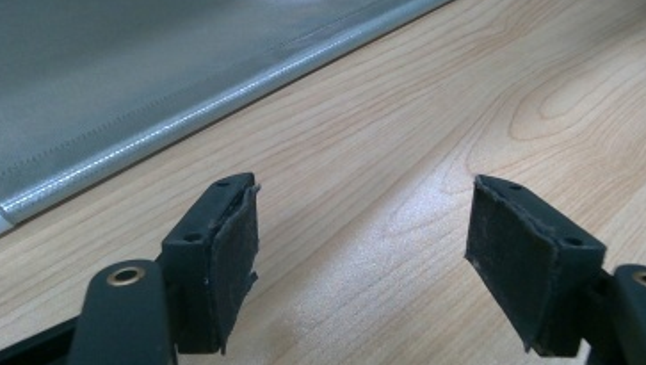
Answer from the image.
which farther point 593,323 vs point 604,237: point 604,237
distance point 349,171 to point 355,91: 0.051 m
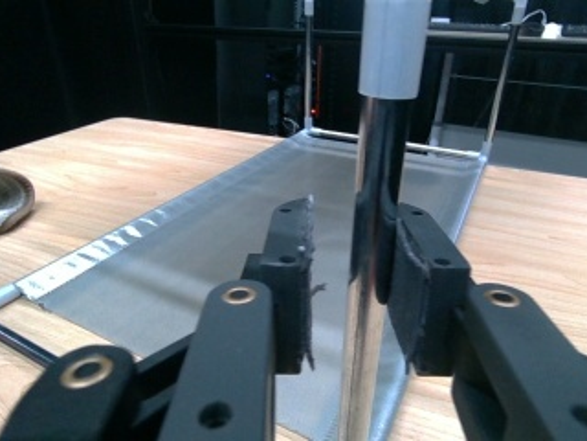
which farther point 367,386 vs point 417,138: point 417,138
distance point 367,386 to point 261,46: 1.626 m
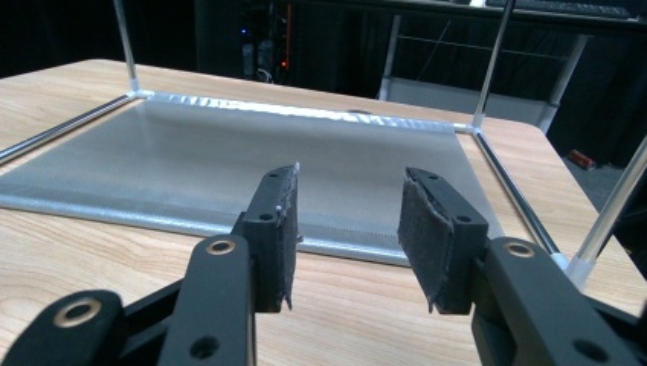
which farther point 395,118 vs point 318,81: point 318,81
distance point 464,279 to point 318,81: 1.780 m
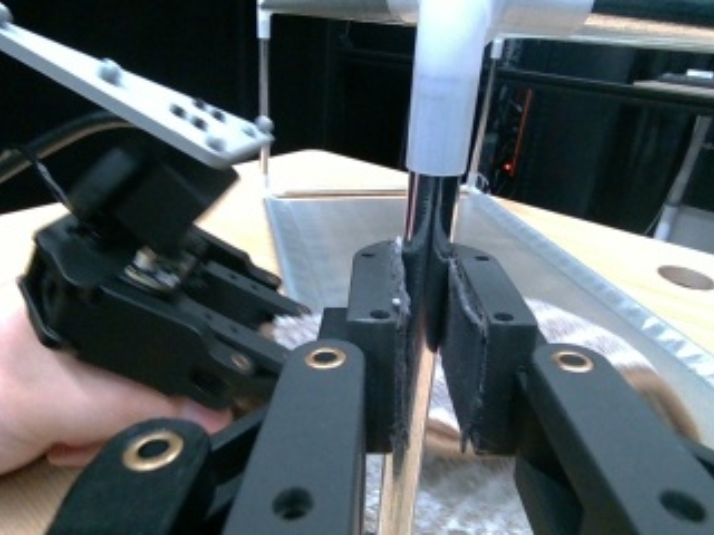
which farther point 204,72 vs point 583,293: point 204,72
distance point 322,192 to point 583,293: 0.318 m
